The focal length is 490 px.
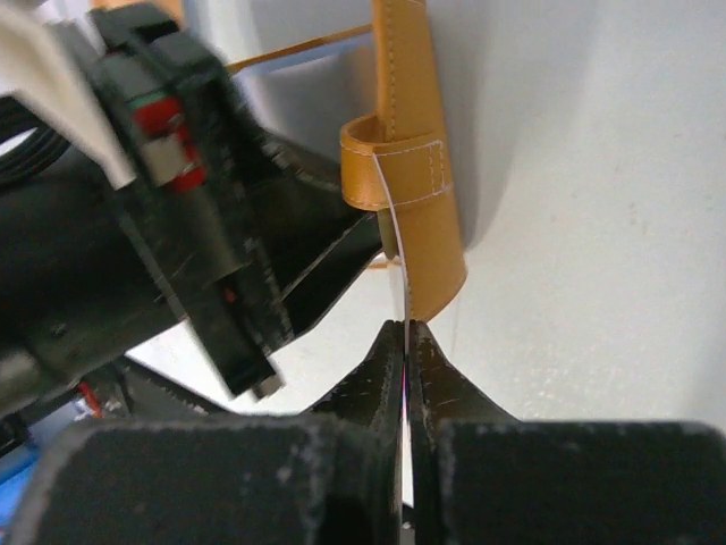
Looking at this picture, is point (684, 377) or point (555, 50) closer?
point (555, 50)

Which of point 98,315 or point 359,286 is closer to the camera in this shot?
point 98,315

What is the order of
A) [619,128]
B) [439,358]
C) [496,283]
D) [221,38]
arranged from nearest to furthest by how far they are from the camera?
[439,358], [619,128], [496,283], [221,38]

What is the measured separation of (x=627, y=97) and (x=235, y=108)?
0.405ft

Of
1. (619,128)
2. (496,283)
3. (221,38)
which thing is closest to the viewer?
(619,128)

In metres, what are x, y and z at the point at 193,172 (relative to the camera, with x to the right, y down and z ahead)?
(-0.037, -0.022, 0.110)

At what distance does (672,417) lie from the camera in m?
0.19

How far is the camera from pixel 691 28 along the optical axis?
13.6 centimetres

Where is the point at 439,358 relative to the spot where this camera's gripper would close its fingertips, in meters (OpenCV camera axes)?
(0.004, 0.002, -0.039)

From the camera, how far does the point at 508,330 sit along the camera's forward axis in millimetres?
219

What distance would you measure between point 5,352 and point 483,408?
0.11 m

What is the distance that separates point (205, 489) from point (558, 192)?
175 mm

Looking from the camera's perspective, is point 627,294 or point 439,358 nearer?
point 439,358

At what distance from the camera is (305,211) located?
16.4 cm

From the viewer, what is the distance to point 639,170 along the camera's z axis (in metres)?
0.16

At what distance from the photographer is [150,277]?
4.90 inches

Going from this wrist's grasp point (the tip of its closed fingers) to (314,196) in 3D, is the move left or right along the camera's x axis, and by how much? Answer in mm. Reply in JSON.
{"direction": "left", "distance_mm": 29}

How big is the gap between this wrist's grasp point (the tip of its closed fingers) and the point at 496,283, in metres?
0.08

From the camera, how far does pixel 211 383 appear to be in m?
0.41

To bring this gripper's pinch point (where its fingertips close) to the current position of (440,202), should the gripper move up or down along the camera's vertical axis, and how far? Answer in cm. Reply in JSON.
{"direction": "up", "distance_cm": 4.2}

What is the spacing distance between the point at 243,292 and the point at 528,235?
0.375ft

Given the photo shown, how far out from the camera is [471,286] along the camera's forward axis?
0.22 metres

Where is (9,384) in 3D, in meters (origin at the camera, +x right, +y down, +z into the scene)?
(-0.083, 0.027, 0.123)

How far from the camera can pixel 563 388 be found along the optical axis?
0.709 ft

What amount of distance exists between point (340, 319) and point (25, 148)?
0.18m

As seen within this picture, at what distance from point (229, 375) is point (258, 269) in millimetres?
32

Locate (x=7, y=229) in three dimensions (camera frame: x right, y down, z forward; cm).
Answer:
(-7.7, -0.9, 11.4)
